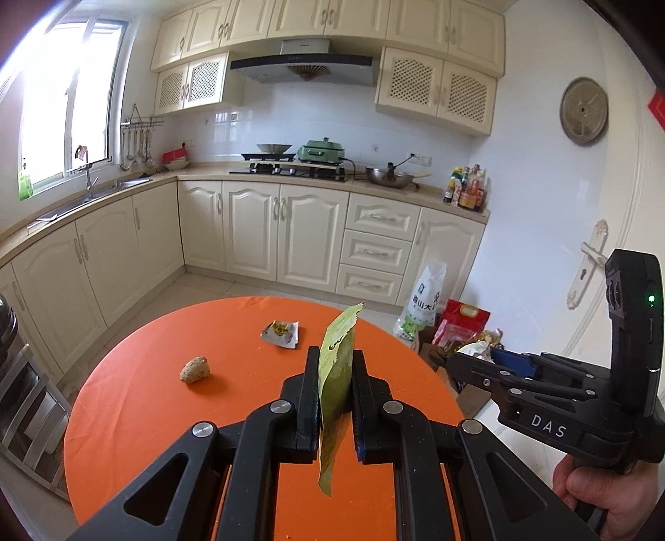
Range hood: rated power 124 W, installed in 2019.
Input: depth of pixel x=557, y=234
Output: 74.5 cm.
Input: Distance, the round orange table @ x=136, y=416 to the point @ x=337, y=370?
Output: 34.3 cm.
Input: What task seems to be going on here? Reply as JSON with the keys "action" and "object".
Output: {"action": "holding over the table", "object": "yellow-green leaf-like item"}
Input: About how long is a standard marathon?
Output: A standard marathon is about 42.2 kilometres long.
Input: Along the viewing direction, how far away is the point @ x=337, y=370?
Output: 8.8 cm.
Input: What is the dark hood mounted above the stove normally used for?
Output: It draws away smoke, steam and cooking smells.
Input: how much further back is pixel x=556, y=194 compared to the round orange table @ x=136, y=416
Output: 48.5 cm.
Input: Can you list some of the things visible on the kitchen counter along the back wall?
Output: Stove, green cooking appliance, pans, bottles
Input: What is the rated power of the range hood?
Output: 124 W
